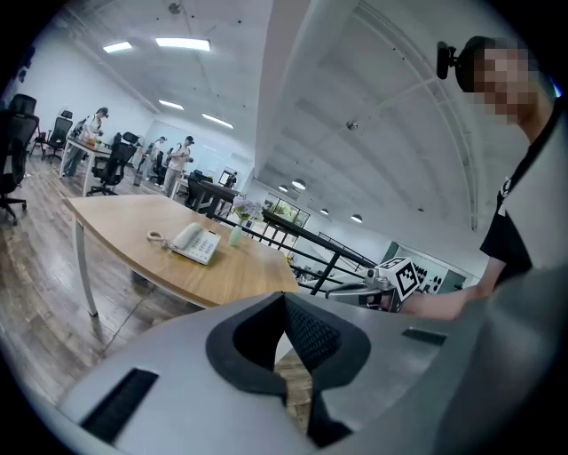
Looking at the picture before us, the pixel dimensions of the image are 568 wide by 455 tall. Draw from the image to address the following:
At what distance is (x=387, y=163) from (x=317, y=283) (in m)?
3.667

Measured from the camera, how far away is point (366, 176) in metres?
3.870

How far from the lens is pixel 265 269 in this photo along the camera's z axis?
2.371 ft

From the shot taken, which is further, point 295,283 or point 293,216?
point 293,216

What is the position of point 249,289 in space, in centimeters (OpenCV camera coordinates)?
(-13.2, 24.2, 49.7)

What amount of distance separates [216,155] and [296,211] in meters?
4.465

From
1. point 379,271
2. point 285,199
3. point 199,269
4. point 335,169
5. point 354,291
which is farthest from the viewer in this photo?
point 285,199

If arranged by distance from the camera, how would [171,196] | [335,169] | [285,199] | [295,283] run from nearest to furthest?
[295,283]
[171,196]
[335,169]
[285,199]

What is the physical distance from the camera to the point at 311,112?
264.2 centimetres

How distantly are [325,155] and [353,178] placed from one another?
1.333 metres

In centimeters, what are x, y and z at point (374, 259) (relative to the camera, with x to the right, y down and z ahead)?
(424.9, 144.8, 550.2)

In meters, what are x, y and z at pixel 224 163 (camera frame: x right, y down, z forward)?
(-2.421, -2.713, 5.026)

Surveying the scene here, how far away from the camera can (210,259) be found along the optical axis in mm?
541

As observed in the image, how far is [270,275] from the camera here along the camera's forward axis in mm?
690

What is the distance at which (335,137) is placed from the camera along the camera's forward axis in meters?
3.087

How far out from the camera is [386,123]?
1.878 m

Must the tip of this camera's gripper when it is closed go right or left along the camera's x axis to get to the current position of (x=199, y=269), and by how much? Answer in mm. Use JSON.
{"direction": "left", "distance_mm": 319}

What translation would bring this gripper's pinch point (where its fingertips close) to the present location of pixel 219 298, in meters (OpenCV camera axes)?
(-0.208, 0.168, 0.264)

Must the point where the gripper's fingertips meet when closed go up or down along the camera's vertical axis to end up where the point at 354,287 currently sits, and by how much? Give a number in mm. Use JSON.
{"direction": "down", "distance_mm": 77}

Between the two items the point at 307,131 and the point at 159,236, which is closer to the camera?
the point at 159,236

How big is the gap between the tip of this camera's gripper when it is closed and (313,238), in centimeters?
125.6

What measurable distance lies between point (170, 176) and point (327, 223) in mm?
6761

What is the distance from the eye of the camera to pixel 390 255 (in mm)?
5221

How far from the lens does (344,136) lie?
2897 mm

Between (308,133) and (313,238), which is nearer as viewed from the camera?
(313,238)

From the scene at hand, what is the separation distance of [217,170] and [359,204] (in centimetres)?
629.8

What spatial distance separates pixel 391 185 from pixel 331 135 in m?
2.486
